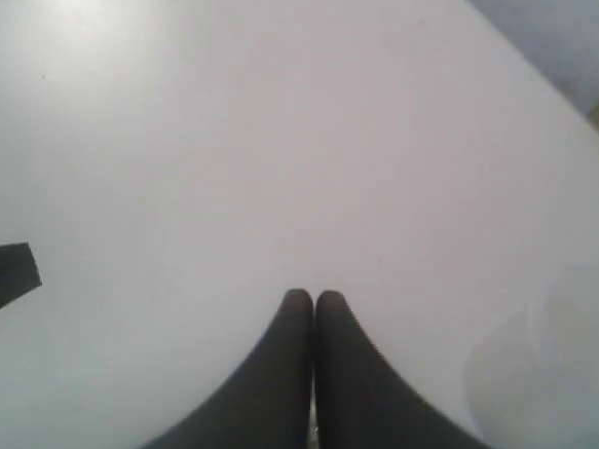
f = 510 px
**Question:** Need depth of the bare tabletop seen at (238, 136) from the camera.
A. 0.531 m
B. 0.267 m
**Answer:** A

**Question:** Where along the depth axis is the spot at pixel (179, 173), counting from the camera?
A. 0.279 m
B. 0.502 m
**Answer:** B

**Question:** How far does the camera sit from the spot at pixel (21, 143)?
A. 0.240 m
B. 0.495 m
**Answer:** B

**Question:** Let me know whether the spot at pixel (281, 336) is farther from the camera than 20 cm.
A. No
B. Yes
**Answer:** A

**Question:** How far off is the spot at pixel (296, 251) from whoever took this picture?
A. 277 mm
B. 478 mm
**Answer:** B

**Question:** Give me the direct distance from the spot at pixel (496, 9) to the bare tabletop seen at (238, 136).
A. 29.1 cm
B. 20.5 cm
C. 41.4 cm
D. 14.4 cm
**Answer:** C

